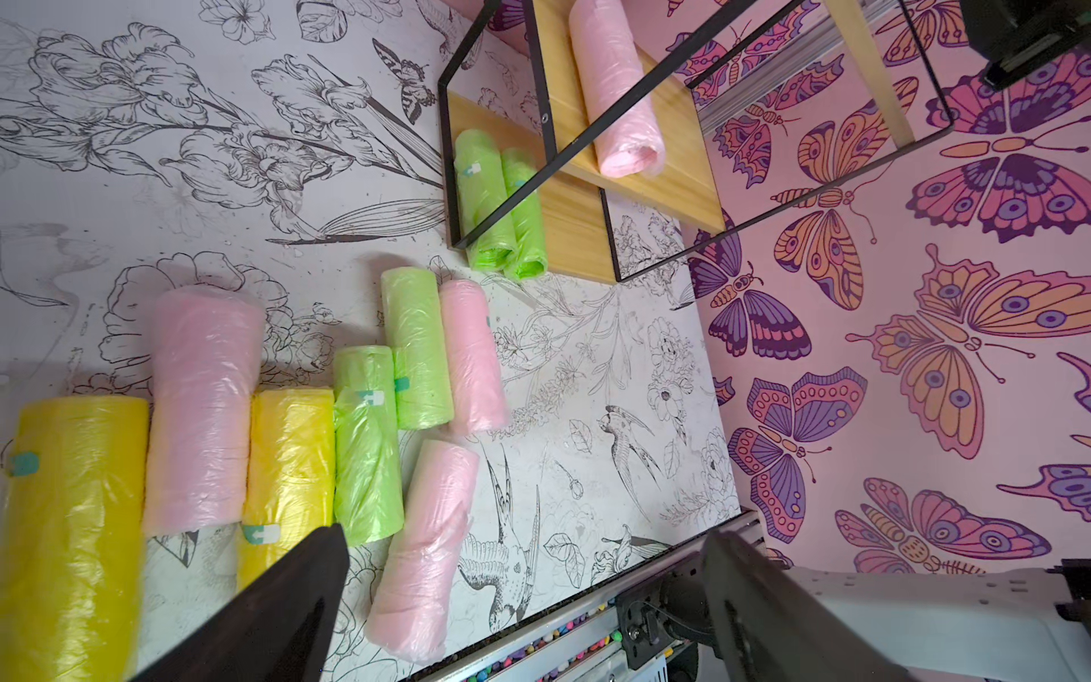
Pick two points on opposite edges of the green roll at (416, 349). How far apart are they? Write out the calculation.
Physical span ≈ 13.3 cm
Edge pixels: (406, 267), (427, 428)
Apparent span = √((427 - 406)² + (428 - 267)²) = 162 px
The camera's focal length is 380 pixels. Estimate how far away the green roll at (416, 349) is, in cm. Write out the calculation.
Distance from the camera = focal length × physical span / apparent span = 380 × 13.3 / 162 = 31.2 cm
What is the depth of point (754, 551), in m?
0.082
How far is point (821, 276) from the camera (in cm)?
64.9
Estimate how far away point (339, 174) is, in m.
0.369
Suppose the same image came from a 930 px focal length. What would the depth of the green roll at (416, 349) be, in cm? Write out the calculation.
Distance from the camera = focal length × physical span / apparent span = 930 × 13.3 / 162 = 76.4 cm
